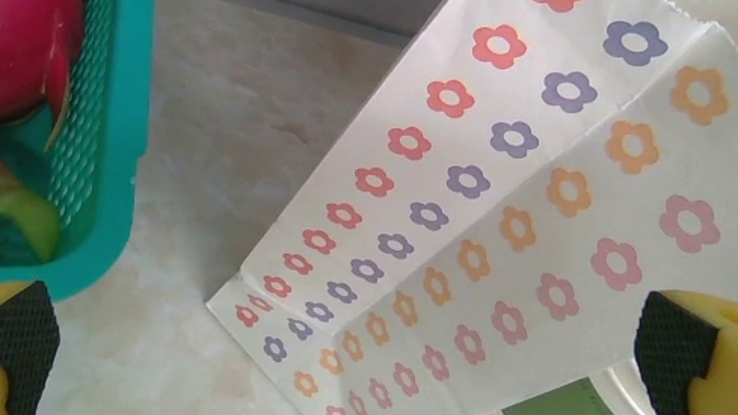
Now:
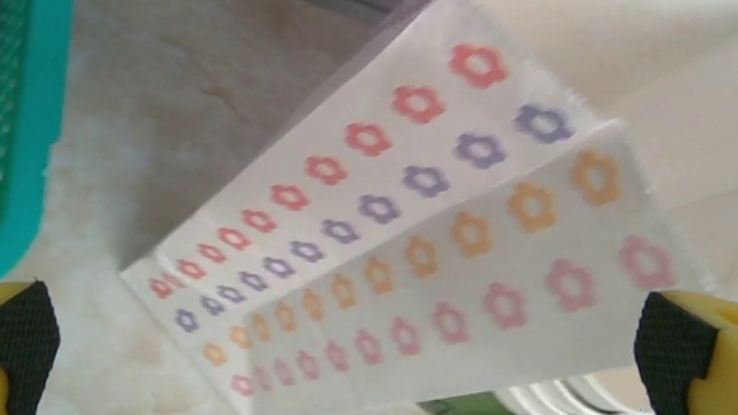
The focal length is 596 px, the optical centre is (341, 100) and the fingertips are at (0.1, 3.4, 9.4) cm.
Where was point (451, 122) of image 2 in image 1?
[535, 62]
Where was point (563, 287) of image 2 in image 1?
[681, 226]
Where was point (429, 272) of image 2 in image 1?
[528, 243]
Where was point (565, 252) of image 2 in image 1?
[677, 187]
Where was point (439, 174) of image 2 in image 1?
[528, 127]
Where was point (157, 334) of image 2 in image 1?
[246, 365]
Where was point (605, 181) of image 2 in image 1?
[712, 95]
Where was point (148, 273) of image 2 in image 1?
[234, 299]
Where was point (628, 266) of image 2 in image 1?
out of view
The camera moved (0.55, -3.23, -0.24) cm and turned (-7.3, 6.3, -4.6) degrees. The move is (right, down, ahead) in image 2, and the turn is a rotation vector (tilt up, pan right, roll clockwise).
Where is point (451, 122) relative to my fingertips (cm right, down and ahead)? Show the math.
Match in image 1: (535, 62)
Lens distortion: small
Without the rotation = (535, 62) rotated by (7.3, -6.3, 4.6) degrees = (472, 0)
Parallax in y = 0 - 122 = -122 px
Pixels from centre = 0 - 100 = -100 px
Depth = (focal length · move down - pixels from centre · move ahead) / parallax = (596 · (-3.23) - (-100) · (-0.24)) / (-122) = (-1925.08 - 24) / (-122) = -1949.08 / (-122) = 16.0 cm
Right of the camera = (x - centre x) · depth / focal length = (451 - 341) · 16.0 / 596 = 3.0 cm
Down from the camera = (y - centre y) · depth / focal length = (122 - 100) · 16.0 / 596 = 0.6 cm
Offset = (right, down, depth) - fingertips = (3.0, 0.6, 16.0) - (0.1, 3.4, 9.4) = (2.9, -2.8, 6.6) cm
If I closed now, would that point be between the fingertips? no
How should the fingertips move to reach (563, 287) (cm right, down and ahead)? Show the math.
Match in image 1: (681, 226)
Lens distortion: small
Without the rotation = (681, 226) rotated by (7.3, -6.3, 4.6) degrees = (586, 166)
Parallax in y = 166 - 287 = -121 px
Pixels from centre = 166 - 100 = 66 px
Depth = (focal length · move down - pixels from centre · move ahead) / parallax = (596 · (-3.23) - 66 · (-0.24)) / (-121) = (-1925.08 - (-15.84)) / (-121) = -1909.24 / (-121) = 15.8 cm
Right of the camera = (x - centre x) · depth / focal length = (563 - 341) · 15.8 / 596 = 5.9 cm
Down from the camera = (y - centre y) · depth / focal length = (287 - 100) · 15.8 / 596 = 5.0 cm
Offset = (right, down, depth) - fingertips = (5.9, 5.0, 15.8) - (0.1, 3.4, 9.4) = (5.8, 1.6, 6.4) cm
If I closed now, would that point be between the fingertips? no
